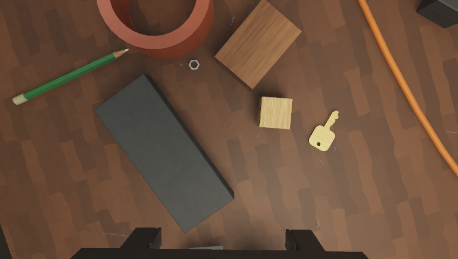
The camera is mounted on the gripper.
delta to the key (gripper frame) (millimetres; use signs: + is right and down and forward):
(+99, -41, +152)
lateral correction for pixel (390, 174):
right
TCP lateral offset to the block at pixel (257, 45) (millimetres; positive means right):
+28
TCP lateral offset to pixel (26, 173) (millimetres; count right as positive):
-212
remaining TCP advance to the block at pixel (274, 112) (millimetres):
127
